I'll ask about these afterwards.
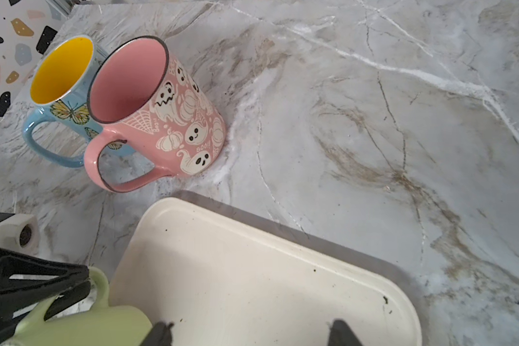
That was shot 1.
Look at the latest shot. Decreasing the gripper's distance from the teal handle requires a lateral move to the left.
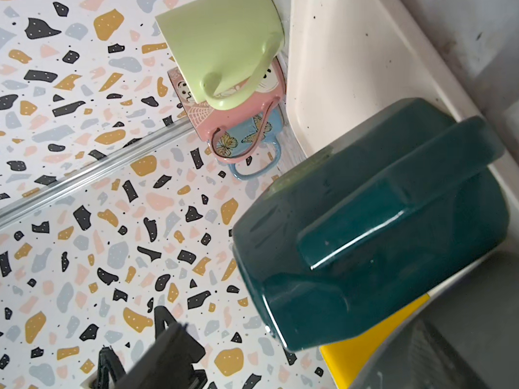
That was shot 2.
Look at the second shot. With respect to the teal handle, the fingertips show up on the left side of the frame.
